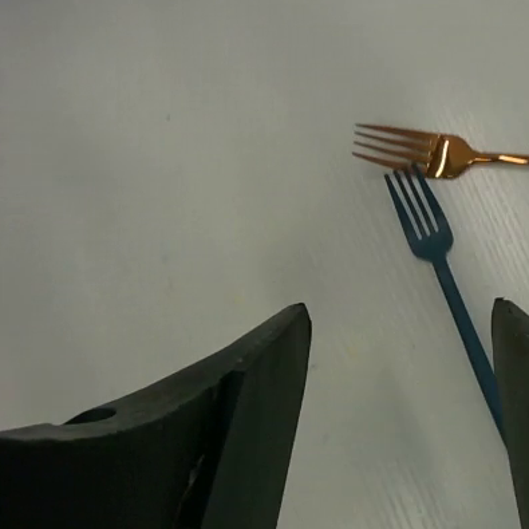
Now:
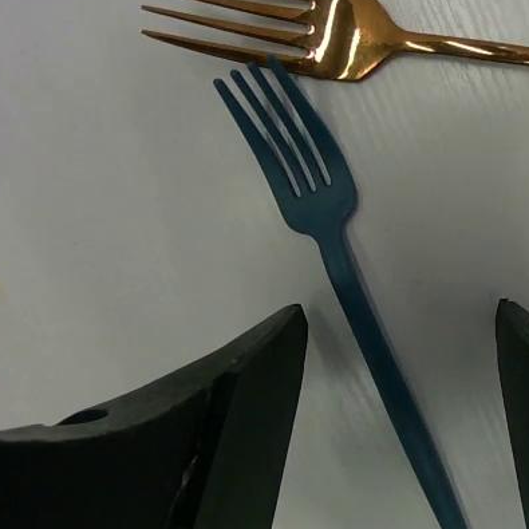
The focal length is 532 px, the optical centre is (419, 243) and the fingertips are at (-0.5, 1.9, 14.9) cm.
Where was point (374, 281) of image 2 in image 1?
[464, 287]
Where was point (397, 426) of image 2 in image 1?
[476, 373]
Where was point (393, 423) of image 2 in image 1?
[474, 371]
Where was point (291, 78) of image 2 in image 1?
[420, 177]
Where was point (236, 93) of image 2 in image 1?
[393, 181]
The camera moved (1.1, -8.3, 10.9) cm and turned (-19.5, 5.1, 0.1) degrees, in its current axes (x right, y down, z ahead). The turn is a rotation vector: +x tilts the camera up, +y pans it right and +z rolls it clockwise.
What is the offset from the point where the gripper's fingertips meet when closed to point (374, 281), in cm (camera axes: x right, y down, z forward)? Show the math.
Match in image 1: (464, 287)
Lens distortion: small
With the camera's turn undone = (464, 287) rotated by (19.5, -5.1, -0.1) degrees = (417, 103)
Parallax in y = 103 - 281 = -178 px
Pixels from centre = 103 - 243 = -140 px
Depth = (focal length * move down - pixels from centre * move ahead) / parallax = (532 * (-8.3) - (-140) * 10.9) / (-178) = (-4415.6 - (-1526)) / (-178) = -2889.6 / (-178) = 16.2 cm
Right of the camera = (x - centre x) * depth / focal length = (374 - 419) * 16.2 / 532 = -1.4 cm
Down from the camera = (y - centre y) * depth / focal length = (281 - 243) * 16.2 / 532 = 1.2 cm
From the fingertips = (right, down, depth) - fingertips = (-1.4, 1.2, 16.2) - (-0.5, 1.9, 14.9) = (-0.9, -0.7, 1.3) cm
Is that point where the fingertips would close? maybe
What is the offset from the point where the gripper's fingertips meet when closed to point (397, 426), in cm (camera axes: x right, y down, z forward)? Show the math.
Match in image 1: (476, 373)
Lens distortion: small
With the camera's turn undone = (476, 373) rotated by (19.5, -5.1, -0.1) degrees = (427, 189)
Parallax in y = 189 - 426 = -237 px
Pixels from centre = 189 - 243 = -54 px
Depth = (focal length * move down - pixels from centre * move ahead) / parallax = (532 * (-8.3) - (-54) * 10.9) / (-237) = (-4415.6 - (-588.6)) / (-237) = -3827 / (-237) = 16.1 cm
Right of the camera = (x - centre x) * depth / focal length = (397 - 419) * 16.1 / 532 = -0.7 cm
Down from the camera = (y - centre y) * depth / focal length = (426 - 243) * 16.1 / 532 = 5.5 cm
From the fingertips = (right, down, depth) - fingertips = (-0.7, 5.5, 16.1) - (-0.5, 1.9, 14.9) = (-0.2, 3.6, 1.2) cm
Is that point where the fingertips would close? no
